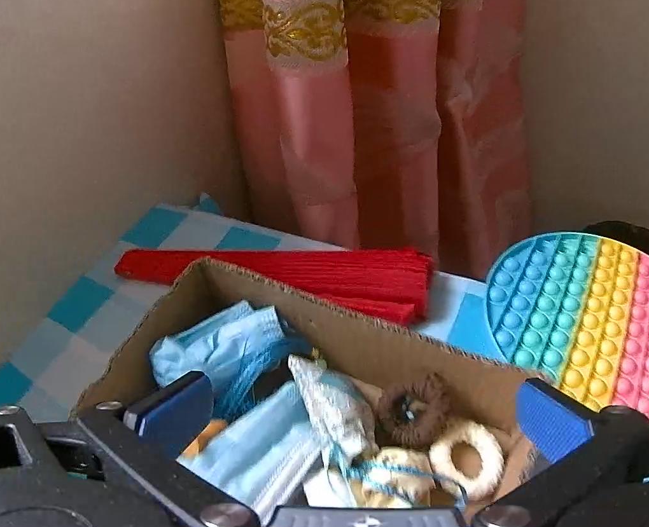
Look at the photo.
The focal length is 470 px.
Which is the far one, point <377, 123> or point <455, 381>?

Point <377, 123> lies farther out.

Tell me the distance between point <296, 411> and point <600, 203>. [m] A rough figure will do.

0.95 m or so.

What distance is point <607, 426> from the camera at? [m] A rough figure will do.

Point <607, 426> sits about 0.08 m away.

depth of point <529, 264>
[m] A rough figure will do.

0.37 m from the camera.

How far is point <600, 203> from where the picture was taken? [m] A rough figure will do.

0.93 m from the camera.

